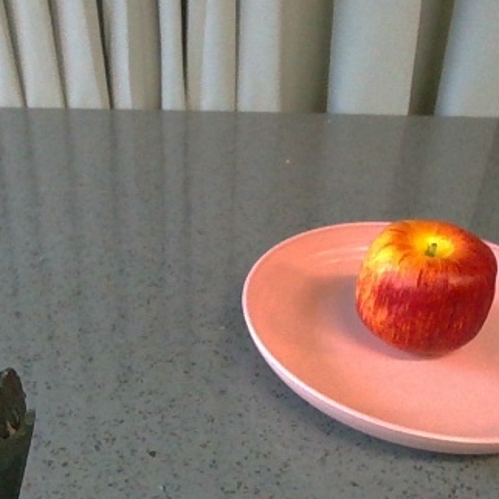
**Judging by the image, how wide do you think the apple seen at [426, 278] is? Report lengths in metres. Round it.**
0.07 m

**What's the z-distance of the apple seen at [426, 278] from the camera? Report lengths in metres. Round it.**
0.30 m

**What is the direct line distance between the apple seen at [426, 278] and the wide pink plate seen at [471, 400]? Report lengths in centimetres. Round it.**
7 cm

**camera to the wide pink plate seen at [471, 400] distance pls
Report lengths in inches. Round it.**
12 in

